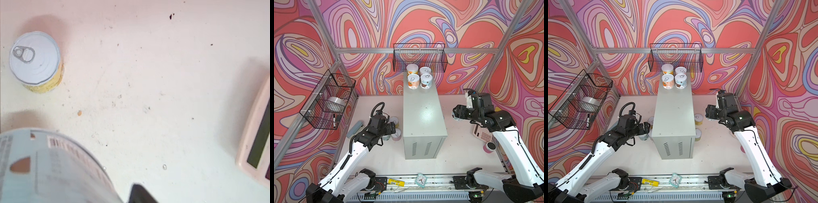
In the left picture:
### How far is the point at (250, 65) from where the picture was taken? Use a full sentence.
The point at (250, 65) has a depth from the camera of 46.6 centimeters.

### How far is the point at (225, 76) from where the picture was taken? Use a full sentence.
The point at (225, 76) has a depth from the camera of 45.9 centimeters.

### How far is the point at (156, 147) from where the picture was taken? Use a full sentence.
The point at (156, 147) has a depth from the camera of 43.0 centimeters.

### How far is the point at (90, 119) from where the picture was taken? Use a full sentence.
The point at (90, 119) has a depth from the camera of 42.1 centimeters.

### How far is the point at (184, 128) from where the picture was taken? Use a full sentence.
The point at (184, 128) has a depth from the camera of 43.9 centimeters.

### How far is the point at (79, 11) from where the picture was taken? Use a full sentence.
The point at (79, 11) has a depth from the camera of 44.3 centimeters.

